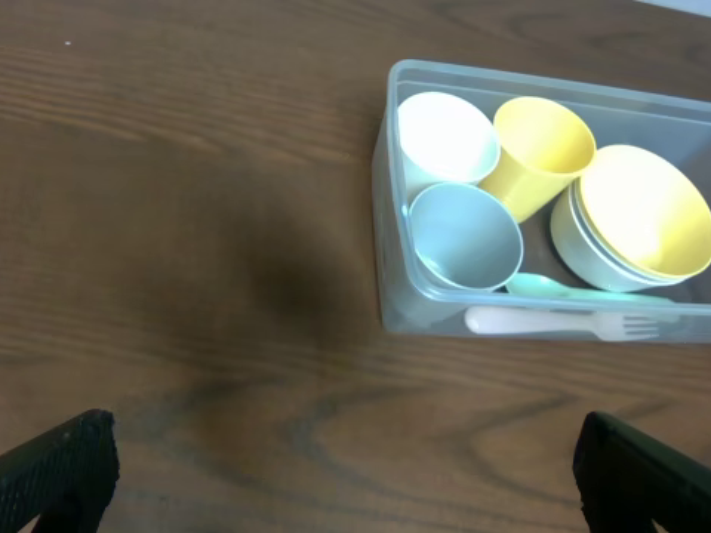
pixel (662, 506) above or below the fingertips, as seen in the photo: Below.
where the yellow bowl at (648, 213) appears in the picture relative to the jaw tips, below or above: Above.
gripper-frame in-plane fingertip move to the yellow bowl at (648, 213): 10.1 in right; 2.5 in down.
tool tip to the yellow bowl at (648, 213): 16.0 in.
